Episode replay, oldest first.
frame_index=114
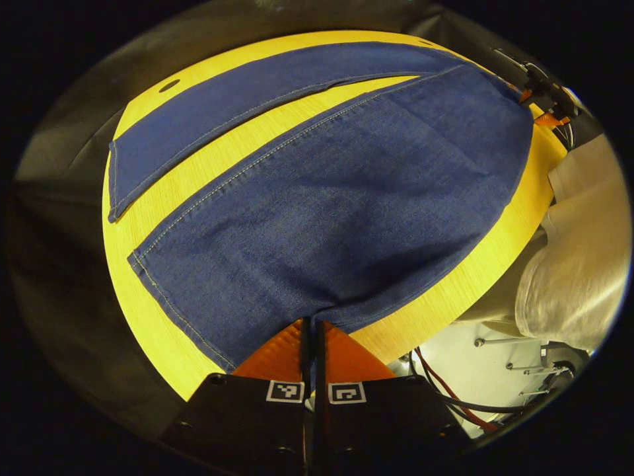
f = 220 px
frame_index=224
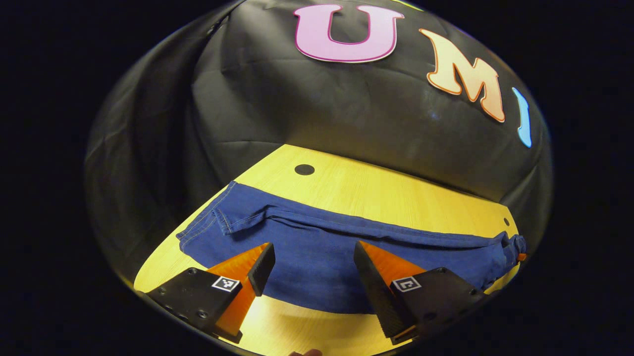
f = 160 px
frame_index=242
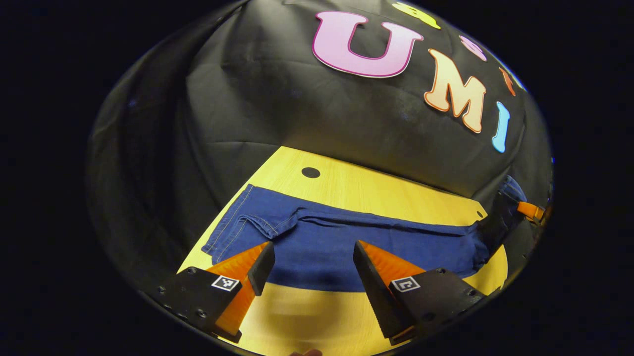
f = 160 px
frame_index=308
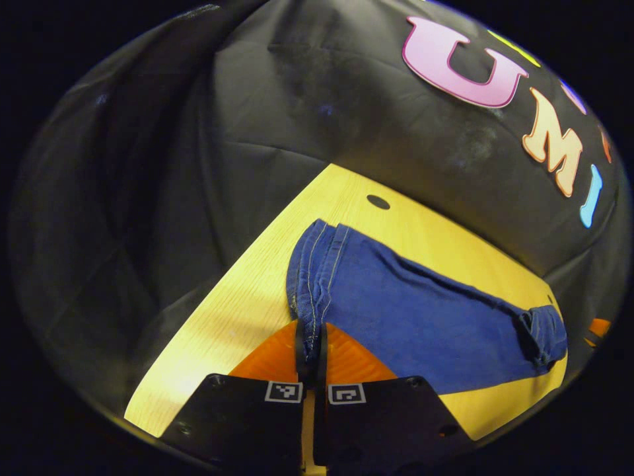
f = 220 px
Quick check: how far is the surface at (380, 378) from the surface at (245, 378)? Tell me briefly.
Estimated: 5.9 cm.
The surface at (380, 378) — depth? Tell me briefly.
Maybe 7.2 cm.
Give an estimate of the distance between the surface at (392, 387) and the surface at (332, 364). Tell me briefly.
Best guess: 3.7 cm.
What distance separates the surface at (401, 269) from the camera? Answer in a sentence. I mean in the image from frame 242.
Its depth is about 7.9 cm.
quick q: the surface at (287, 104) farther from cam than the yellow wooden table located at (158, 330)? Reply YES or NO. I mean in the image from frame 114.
YES.
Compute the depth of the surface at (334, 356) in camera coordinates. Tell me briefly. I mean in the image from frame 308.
About 9.4 cm.
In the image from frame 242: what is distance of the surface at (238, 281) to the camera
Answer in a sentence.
That's 6.3 cm.
